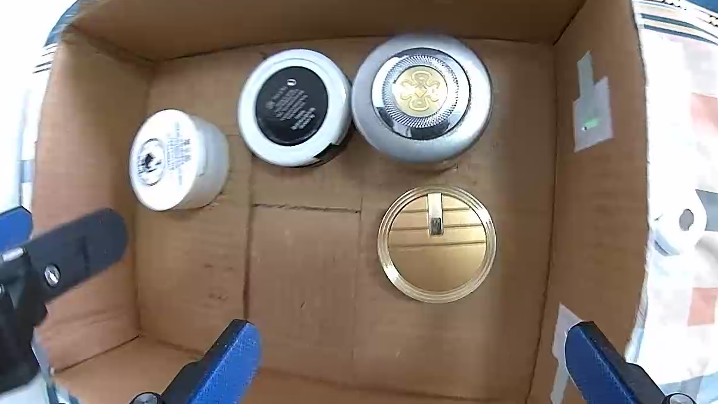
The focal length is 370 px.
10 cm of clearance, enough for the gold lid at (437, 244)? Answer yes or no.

yes

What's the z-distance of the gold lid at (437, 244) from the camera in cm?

19.3 cm

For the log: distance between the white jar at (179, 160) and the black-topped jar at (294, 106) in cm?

8.2 cm

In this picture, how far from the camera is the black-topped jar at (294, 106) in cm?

20.4 cm

